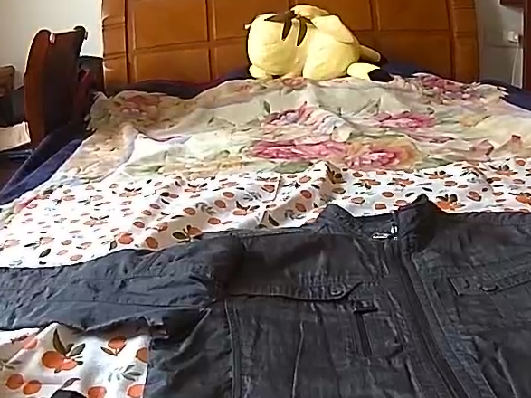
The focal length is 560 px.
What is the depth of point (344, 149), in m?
1.234
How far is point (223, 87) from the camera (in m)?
1.717
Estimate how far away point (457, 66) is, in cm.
205.6
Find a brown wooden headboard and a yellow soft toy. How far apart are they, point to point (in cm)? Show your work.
Brown wooden headboard: pixel (169, 24), depth ≈ 188.7 cm
Yellow soft toy: pixel (309, 44), depth ≈ 177.6 cm
Offset in the image plane ≈ 54.0 cm
Depth offset = 188.7 − 177.6 = 11.1 cm
Distance = √(offset in the image plane² + depth offset²) = √(54.0² + 11.1²) = 55.1 cm
